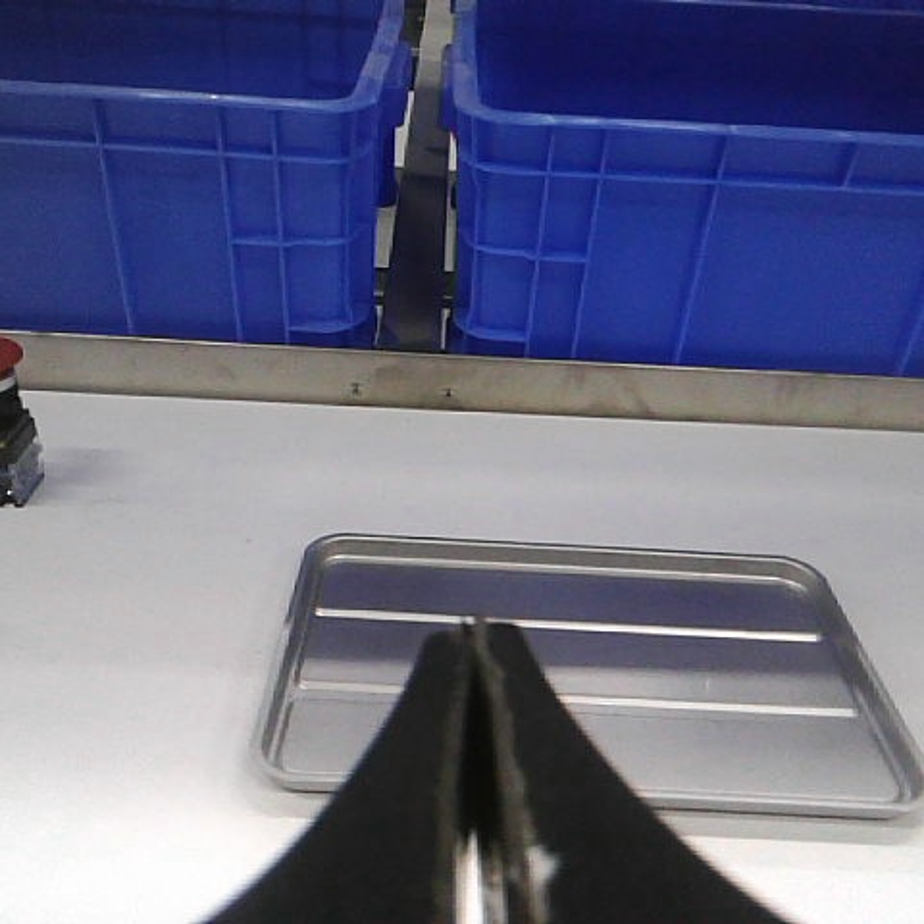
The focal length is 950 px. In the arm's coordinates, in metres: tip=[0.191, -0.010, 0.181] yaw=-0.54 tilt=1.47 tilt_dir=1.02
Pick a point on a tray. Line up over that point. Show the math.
Tray: pixel (717, 672)
Where the gripper would land: below the picture
Gap right in the picture ≈ 0.105 m
Gap up in the picture ≈ 0.214 m
Picture right, in the arm's axes = (cos(yaw), sin(yaw)) = (cos(-0.54), sin(-0.54)) = (0.858, -0.514)
Picture up, in the arm's axes = (-sin(yaw), cos(yaw)) = (0.514, 0.858)
Move = gap right × picture right + gap up × picture up = 0.105 × (0.858, -0.514) + 0.214 × (0.514, 0.858) = (0.200, 0.130) m
New position = tip + move = (0.191, -0.010) + (0.200, 0.130) = (0.391, 0.120) m
Distance to move = √(0.200² + 0.130²) = 0.239 m
Lined up before moving (within 0.02 m)? 0.239 ≥ 0.02, so no
